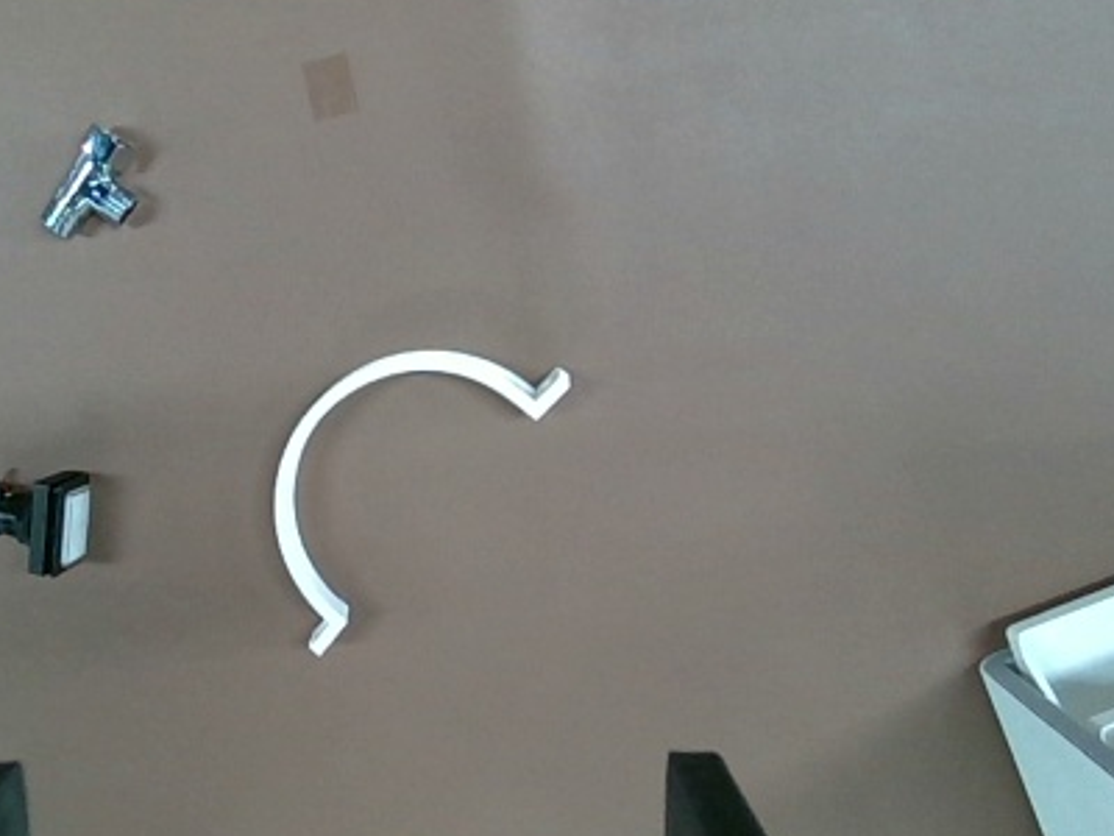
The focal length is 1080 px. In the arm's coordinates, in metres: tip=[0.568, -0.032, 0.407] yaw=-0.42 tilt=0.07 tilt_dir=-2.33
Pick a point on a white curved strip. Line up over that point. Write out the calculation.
White curved strip: at (416, 360)
Spot straight below the gripper: (420, 369)
Error right in the picture ≈ -0.002 m
Error up in the picture ≈ 0.005 m
Picture right, in the arm's axes = (cos(yaw), sin(yaw)) = (cos(-0.42), sin(-0.42)) = (0.913, -0.408)
Picture up, in the arm's axes = (-sin(yaw), cos(yaw)) = (0.408, 0.913)
Move = error right × picture right + error up × picture up = -0.002 × (0.913, -0.408) + 0.005 × (0.408, 0.913) = (0.000, 0.005) m
Target = tip + move = (0.568, -0.032) + (0.000, 0.005) = (0.568, -0.027) m
Distance to move = √(0.000² + 0.005²) = 0.005 m
Lined up before the move (within 0.02 m)? 0.005 < 0.02, so yes
